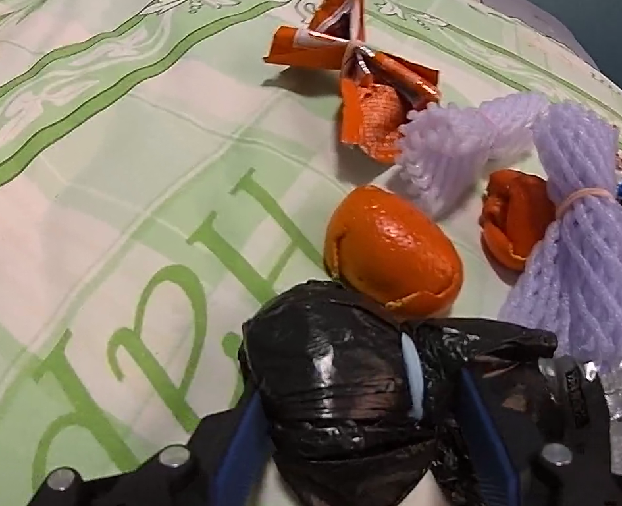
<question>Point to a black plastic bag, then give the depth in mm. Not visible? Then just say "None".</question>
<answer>(358, 402), 96 millimetres</answer>
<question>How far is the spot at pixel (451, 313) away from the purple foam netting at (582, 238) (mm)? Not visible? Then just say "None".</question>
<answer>approximately 67 millimetres</answer>
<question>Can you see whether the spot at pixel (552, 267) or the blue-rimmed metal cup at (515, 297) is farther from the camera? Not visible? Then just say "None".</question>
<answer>None</answer>
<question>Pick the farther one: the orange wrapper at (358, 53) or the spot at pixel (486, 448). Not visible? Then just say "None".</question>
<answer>the orange wrapper at (358, 53)</answer>
